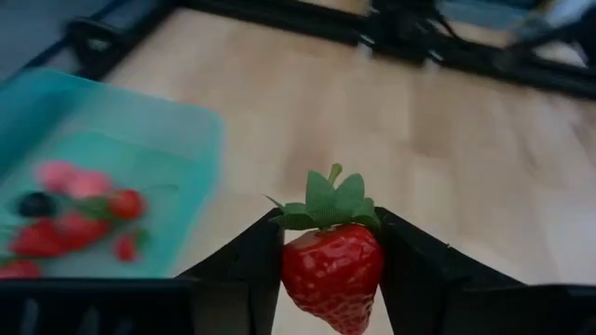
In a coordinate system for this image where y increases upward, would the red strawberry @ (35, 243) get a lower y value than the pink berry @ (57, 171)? Yes.
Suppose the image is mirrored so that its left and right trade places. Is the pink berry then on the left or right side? Right.
